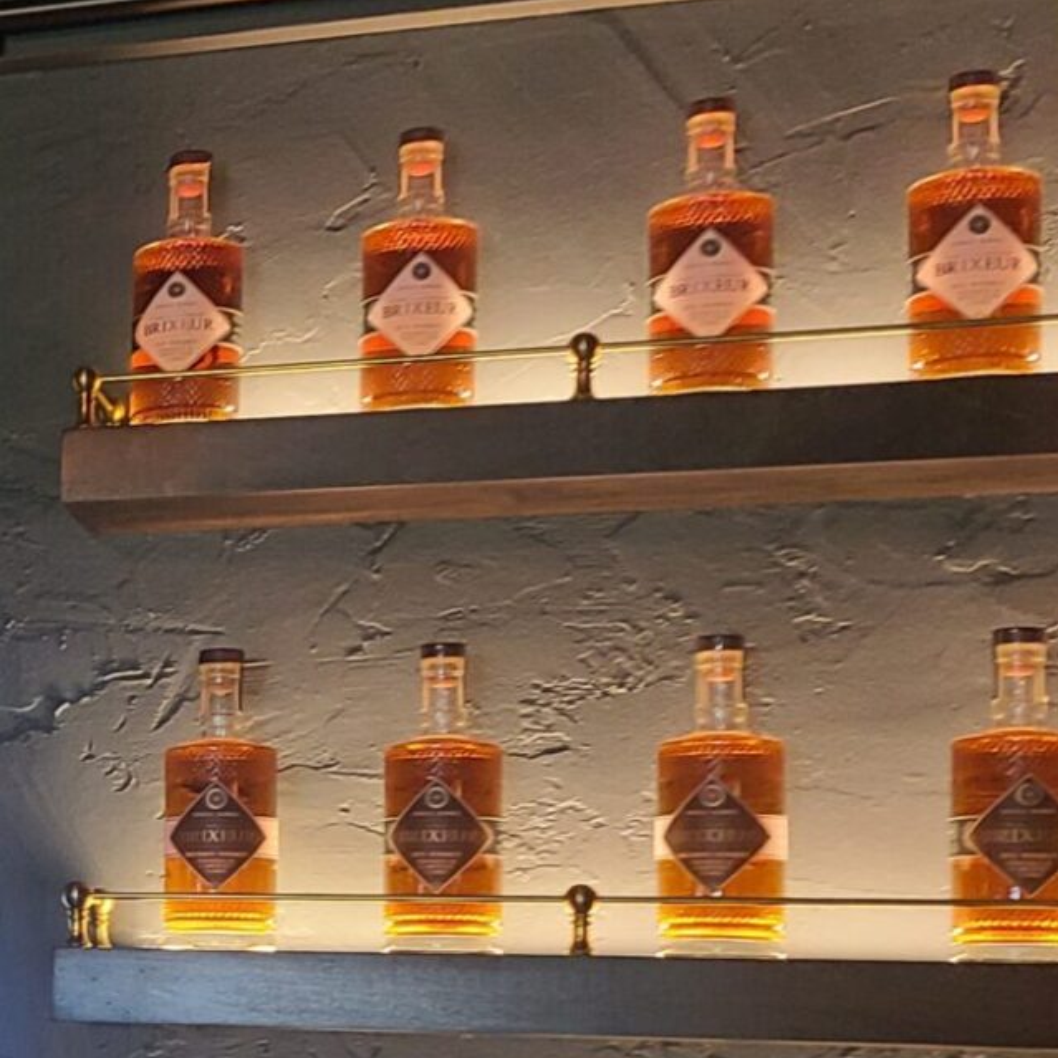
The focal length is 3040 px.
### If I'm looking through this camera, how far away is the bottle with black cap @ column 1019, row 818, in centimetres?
212.0 cm

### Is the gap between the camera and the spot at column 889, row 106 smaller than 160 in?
yes

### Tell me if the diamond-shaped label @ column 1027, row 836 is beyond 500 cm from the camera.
no

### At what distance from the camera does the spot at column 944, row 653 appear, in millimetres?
2291 mm

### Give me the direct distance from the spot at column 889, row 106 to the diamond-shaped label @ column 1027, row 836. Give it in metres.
0.604 m

